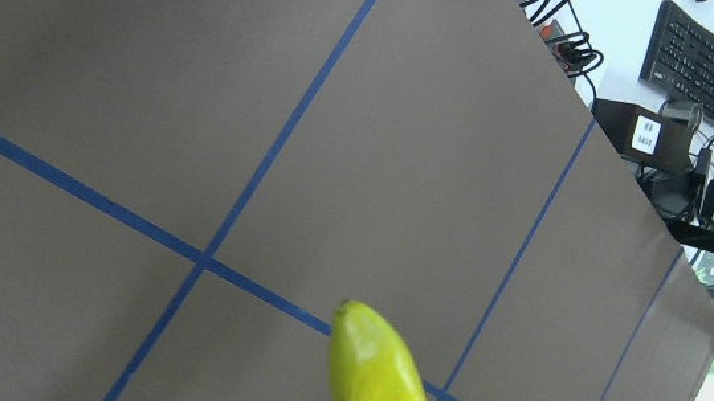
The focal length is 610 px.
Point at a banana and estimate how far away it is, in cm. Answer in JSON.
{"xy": [375, 381], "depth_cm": 23.3}
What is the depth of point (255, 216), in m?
0.523
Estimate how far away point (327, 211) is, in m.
0.569
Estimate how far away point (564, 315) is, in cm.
85.1
